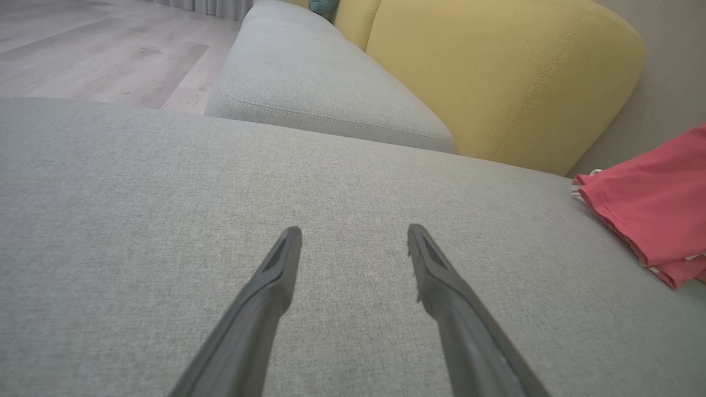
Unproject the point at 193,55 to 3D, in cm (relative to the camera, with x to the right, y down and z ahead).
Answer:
(-99.8, -97.1, 164.2)

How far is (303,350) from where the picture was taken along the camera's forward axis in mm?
139

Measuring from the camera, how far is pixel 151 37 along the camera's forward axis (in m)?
1.719

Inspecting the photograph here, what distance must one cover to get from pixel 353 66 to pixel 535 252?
0.731 meters

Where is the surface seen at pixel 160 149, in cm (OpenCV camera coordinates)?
(-17.3, -5.5, 23.7)

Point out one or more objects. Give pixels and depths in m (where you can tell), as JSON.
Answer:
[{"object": "yellow backrest", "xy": [496, 77], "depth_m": 0.619}, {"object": "garment", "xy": [656, 209]}]

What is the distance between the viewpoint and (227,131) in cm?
29.9

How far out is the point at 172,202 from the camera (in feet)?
0.620

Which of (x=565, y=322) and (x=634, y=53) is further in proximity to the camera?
(x=634, y=53)

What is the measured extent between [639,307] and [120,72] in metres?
1.819

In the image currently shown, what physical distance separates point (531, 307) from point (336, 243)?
0.517ft

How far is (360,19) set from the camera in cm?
149.6

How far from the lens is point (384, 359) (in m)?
0.147

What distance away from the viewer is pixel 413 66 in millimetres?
952

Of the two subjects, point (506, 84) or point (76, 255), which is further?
point (506, 84)

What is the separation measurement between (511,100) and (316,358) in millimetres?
660

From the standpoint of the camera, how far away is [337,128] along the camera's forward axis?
21.25 inches

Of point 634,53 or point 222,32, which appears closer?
point 634,53
